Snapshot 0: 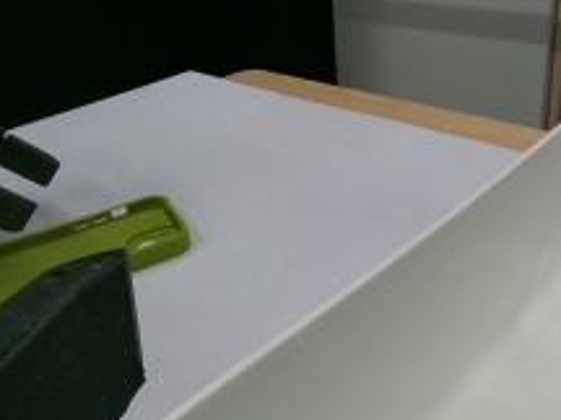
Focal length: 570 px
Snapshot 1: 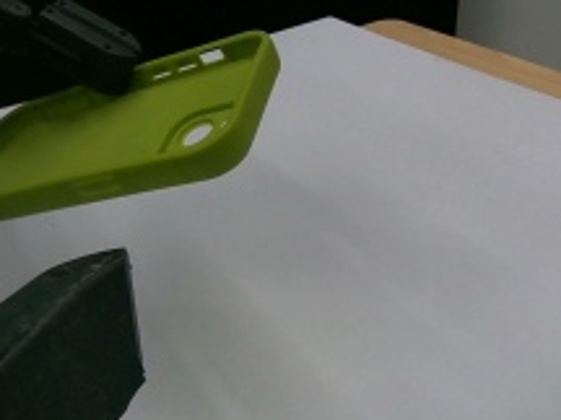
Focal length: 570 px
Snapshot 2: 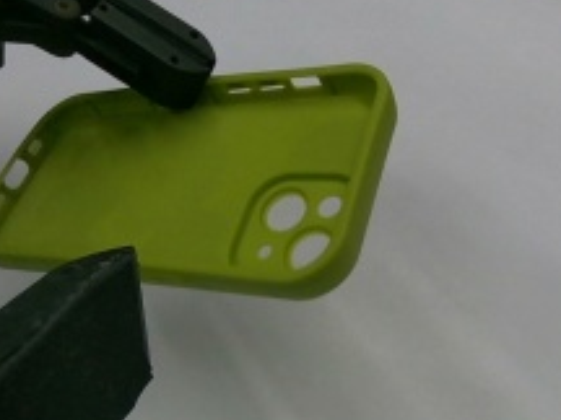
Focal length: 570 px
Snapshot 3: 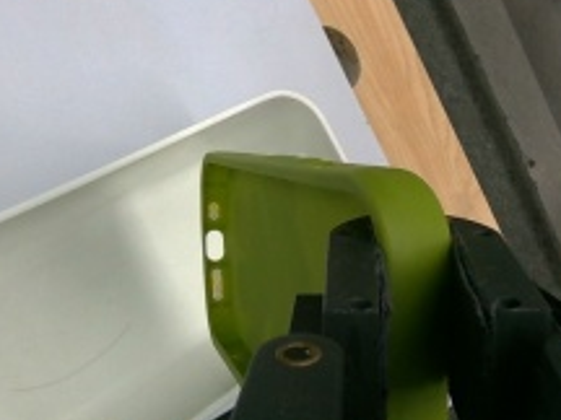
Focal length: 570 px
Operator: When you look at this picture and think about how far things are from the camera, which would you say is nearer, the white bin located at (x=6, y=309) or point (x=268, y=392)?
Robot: point (x=268, y=392)
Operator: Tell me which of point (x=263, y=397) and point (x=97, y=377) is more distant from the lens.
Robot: point (x=97, y=377)
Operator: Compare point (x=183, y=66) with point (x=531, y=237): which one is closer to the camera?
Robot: point (x=183, y=66)
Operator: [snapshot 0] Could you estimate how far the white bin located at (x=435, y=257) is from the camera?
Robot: 19.9 cm
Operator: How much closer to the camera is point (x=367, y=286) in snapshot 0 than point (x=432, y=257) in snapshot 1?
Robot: 14.2 cm
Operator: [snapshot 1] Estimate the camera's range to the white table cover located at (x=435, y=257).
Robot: 31.7 cm
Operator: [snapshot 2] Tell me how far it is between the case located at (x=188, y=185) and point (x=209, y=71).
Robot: 4.1 cm
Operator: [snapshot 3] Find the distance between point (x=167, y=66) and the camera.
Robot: 32.7 cm
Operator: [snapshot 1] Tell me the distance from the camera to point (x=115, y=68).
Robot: 25.6 cm
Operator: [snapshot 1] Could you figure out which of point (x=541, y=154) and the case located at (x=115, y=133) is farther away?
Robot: point (x=541, y=154)
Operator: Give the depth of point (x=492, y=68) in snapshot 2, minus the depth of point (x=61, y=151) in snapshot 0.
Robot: -20.3 cm
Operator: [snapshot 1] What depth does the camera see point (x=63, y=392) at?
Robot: 7.4 cm
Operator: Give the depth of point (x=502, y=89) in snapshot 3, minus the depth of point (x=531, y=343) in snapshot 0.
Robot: 120.7 cm
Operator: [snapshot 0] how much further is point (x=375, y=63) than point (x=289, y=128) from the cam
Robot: 123.1 cm
